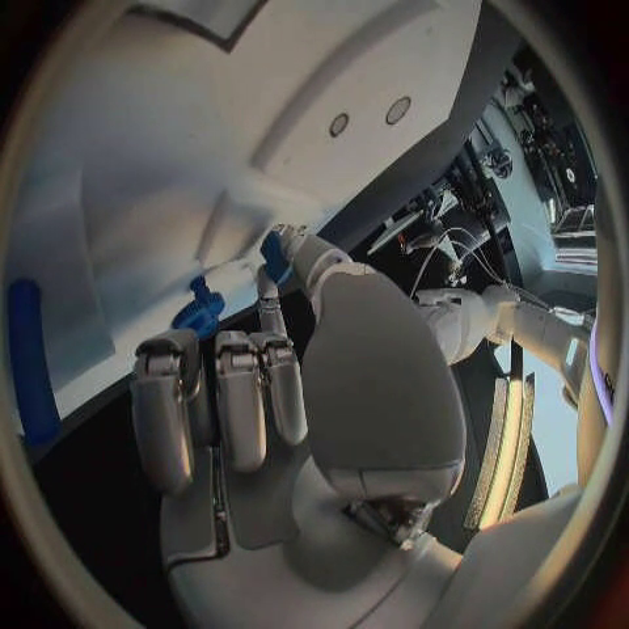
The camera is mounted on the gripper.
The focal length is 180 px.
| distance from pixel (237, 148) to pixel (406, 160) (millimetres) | 224 |
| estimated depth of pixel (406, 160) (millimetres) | 179 |
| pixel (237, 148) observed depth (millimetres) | 61 |
